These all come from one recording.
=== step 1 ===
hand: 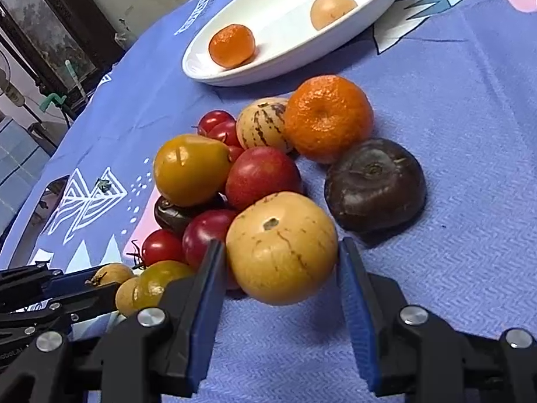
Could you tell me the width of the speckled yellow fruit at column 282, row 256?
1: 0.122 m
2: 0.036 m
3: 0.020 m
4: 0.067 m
2
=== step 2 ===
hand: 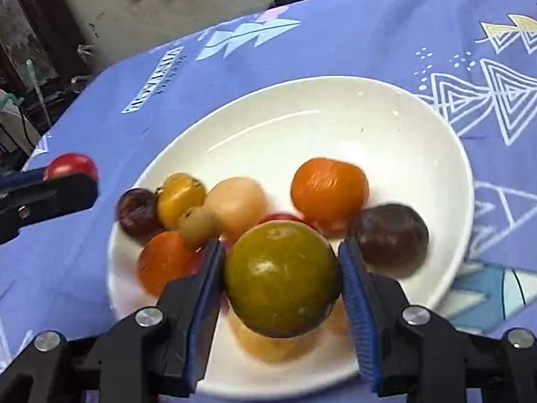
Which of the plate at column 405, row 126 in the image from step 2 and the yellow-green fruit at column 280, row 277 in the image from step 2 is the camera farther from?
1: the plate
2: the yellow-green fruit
1
